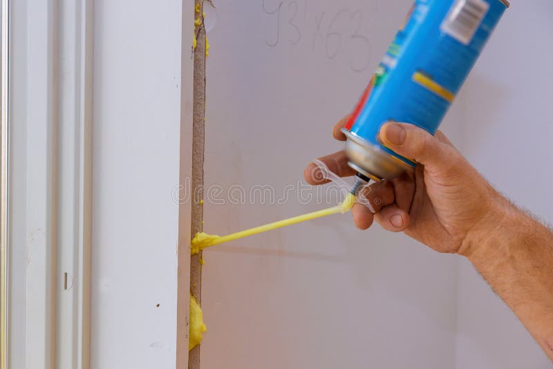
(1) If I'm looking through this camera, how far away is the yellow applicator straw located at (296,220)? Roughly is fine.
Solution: About 43 centimetres.
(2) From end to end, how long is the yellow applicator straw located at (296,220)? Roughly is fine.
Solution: About 14 centimetres.
